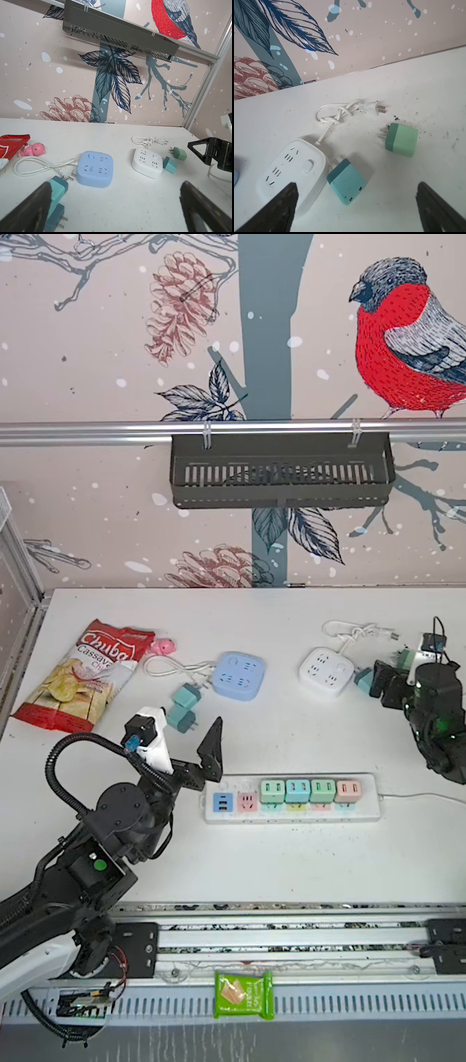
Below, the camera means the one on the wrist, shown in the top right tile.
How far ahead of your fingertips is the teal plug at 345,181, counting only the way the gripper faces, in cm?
approximately 6.3 centimeters
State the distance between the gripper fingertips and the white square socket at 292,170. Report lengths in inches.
approximately 6.1 inches
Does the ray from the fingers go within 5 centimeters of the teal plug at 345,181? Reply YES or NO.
NO
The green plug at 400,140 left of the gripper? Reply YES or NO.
NO
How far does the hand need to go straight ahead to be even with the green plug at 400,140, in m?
approximately 0.104 meters
